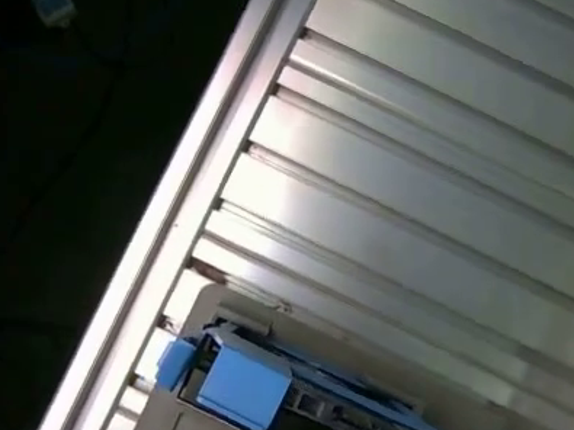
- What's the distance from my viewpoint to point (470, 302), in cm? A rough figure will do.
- 35 centimetres
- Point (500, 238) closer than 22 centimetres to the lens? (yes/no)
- no
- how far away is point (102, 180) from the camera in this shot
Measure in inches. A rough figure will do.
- 47 inches
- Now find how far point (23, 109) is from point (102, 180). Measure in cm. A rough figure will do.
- 22 centimetres
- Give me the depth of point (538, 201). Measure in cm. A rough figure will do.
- 36 centimetres
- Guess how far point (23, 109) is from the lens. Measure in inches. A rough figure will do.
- 47 inches
